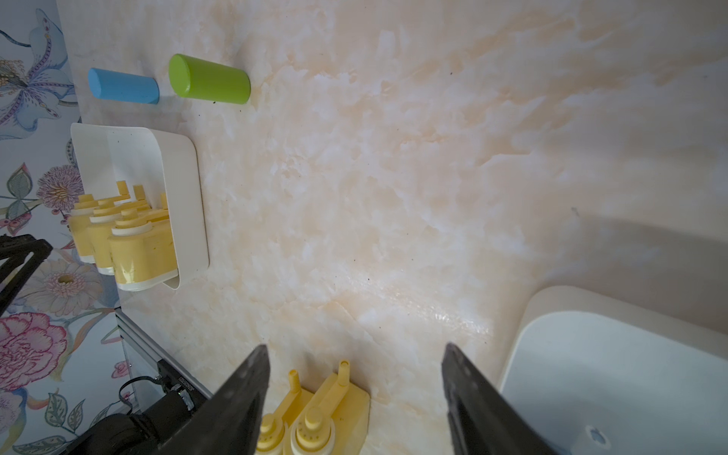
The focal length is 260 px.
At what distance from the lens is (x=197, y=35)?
25.2 centimetres

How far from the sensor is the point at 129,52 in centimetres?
31.9

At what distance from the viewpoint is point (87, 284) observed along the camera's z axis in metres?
0.55

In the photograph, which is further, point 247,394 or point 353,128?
point 353,128

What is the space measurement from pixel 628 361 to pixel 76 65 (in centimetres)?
75.1

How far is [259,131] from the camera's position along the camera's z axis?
24.3 centimetres

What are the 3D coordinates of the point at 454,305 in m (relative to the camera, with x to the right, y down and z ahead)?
(0.067, 0.054, 0.193)

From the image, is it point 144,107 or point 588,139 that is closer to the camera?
point 588,139

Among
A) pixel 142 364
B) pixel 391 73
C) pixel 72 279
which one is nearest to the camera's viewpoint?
pixel 391 73

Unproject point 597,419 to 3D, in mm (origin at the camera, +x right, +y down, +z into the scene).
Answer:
(143, 109, 164)

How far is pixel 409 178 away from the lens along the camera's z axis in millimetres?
185

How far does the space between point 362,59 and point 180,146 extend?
23.5 cm

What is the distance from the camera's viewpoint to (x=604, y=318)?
0.389ft

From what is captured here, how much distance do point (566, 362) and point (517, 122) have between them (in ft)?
0.46

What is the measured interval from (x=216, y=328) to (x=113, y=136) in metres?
0.33

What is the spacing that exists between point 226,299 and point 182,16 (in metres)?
0.31

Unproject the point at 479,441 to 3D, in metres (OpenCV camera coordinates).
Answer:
(0.034, 0.059, 0.079)

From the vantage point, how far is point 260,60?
0.732 ft

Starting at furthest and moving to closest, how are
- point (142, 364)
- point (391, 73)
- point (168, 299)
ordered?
point (142, 364) > point (168, 299) > point (391, 73)

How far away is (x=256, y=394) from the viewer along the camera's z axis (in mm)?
85

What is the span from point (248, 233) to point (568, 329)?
0.29m

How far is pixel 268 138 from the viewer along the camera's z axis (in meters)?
0.24

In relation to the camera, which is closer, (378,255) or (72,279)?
(378,255)
